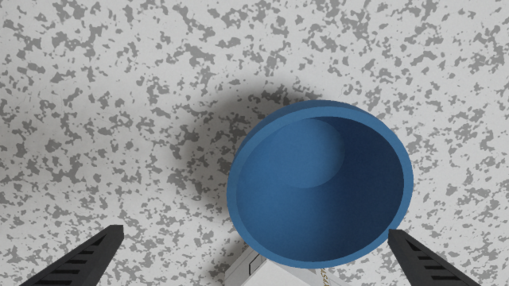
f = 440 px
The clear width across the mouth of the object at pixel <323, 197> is 7.4cm.
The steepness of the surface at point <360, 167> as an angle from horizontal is 56 deg.
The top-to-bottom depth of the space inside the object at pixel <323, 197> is 4.0cm.
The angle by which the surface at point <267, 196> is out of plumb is 32 deg.
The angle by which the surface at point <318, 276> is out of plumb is 0 deg.
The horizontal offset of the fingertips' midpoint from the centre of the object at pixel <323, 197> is 3.0cm.
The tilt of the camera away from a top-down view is 25 deg.
